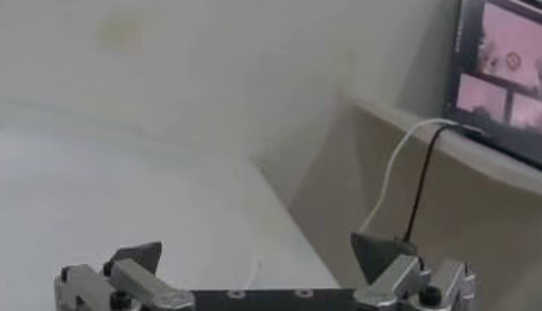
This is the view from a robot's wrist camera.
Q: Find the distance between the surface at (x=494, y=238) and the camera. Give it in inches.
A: 39.0 inches
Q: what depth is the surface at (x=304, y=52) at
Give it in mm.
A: 773 millimetres
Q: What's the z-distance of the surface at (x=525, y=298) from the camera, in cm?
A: 107.5 centimetres
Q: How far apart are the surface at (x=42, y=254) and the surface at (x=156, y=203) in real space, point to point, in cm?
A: 15.2 centimetres
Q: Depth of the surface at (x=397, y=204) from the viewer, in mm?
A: 881 millimetres
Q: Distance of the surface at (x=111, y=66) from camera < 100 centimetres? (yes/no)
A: yes
